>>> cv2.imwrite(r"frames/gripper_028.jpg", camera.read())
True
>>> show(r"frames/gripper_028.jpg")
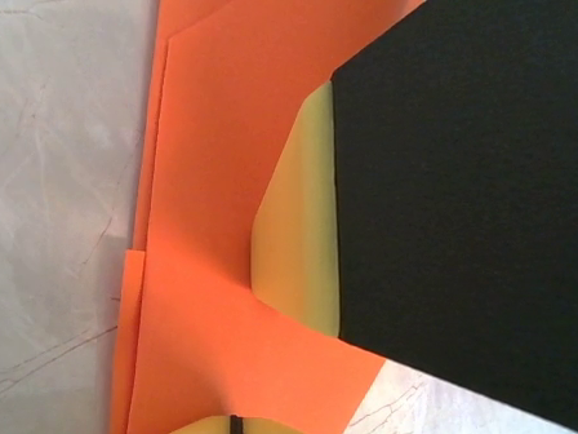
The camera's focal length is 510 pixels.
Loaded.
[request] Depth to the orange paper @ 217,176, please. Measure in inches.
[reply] 4.0 inches
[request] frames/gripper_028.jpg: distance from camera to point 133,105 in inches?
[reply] 3.6 inches
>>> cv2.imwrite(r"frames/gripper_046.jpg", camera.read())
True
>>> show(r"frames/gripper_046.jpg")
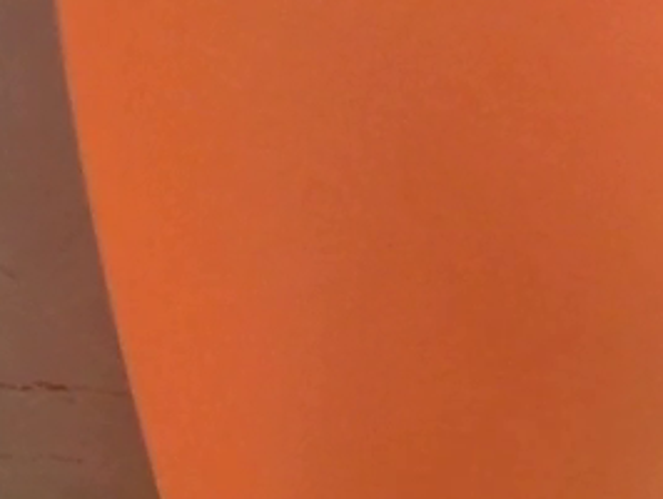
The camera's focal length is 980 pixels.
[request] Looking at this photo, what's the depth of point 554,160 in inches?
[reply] 4.5 inches
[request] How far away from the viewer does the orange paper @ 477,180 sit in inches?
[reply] 4.3 inches
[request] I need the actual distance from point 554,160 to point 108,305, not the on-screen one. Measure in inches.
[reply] 2.2 inches
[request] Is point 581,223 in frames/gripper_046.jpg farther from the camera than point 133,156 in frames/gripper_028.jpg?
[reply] Yes
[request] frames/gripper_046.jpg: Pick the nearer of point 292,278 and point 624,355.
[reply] Point 292,278
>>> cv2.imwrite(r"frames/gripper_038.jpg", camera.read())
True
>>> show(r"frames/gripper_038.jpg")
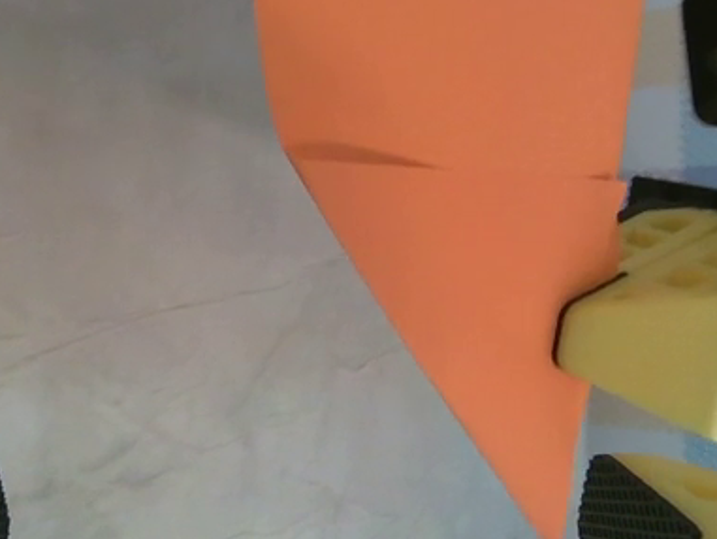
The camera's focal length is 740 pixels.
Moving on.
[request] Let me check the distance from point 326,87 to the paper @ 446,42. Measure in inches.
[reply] 1.0 inches
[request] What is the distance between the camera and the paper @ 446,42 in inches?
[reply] 5.2 inches
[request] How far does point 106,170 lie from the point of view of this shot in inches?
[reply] 8.3 inches
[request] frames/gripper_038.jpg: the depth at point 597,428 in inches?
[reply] 28.3 inches
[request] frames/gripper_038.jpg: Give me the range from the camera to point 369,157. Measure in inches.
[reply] 5.2 inches
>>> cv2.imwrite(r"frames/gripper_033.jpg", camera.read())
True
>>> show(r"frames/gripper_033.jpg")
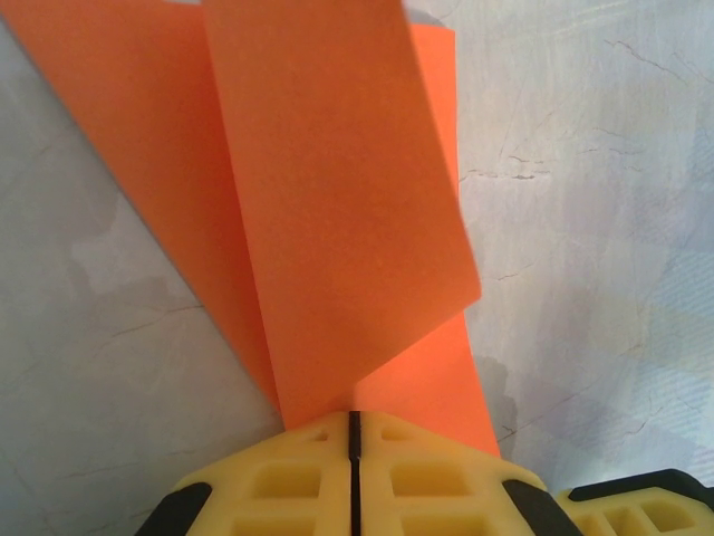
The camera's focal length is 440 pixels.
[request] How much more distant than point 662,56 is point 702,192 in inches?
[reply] 2.1 inches
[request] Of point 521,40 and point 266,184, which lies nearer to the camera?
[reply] Point 266,184
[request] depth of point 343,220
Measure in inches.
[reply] 3.1 inches
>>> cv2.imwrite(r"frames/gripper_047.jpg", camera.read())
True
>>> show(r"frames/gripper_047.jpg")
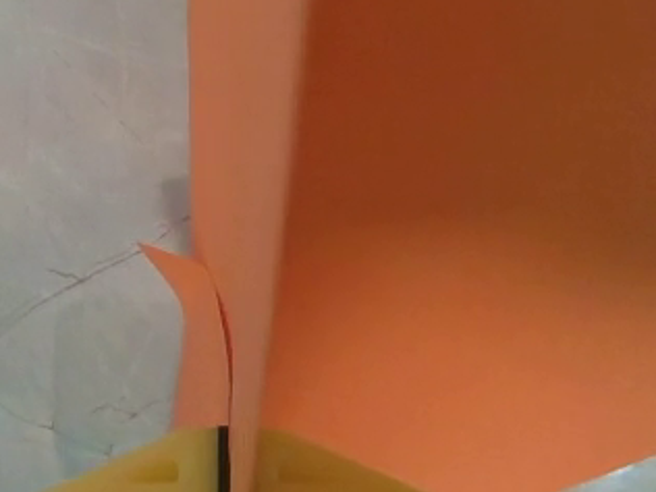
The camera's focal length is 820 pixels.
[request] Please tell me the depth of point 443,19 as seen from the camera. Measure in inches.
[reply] 3.8 inches
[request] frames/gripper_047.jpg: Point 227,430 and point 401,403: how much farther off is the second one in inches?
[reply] 1.2 inches
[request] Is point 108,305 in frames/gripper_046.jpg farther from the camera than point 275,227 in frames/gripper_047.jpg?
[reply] No
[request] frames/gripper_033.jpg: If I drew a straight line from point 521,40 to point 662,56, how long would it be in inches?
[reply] 3.5 inches
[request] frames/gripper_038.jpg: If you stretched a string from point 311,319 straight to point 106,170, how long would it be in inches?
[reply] 4.9 inches
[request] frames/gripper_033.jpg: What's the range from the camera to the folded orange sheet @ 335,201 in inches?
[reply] 3.0 inches
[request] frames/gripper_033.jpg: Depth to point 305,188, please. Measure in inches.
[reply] 2.9 inches
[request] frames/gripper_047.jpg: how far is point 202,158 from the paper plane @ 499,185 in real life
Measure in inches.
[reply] 2.0 inches
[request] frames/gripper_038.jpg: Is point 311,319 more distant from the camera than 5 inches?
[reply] Yes
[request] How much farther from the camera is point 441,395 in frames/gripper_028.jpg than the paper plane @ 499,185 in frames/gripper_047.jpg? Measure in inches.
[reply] 2.0 inches
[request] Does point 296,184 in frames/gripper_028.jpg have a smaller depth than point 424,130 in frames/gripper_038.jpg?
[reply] Yes
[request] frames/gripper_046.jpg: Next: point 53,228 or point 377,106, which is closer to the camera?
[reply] Point 53,228
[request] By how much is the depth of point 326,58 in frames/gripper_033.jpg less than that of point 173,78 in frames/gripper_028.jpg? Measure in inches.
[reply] 1.0 inches
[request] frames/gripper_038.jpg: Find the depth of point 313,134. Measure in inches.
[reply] 4.9 inches
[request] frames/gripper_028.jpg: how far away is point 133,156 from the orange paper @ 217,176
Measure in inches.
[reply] 0.7 inches
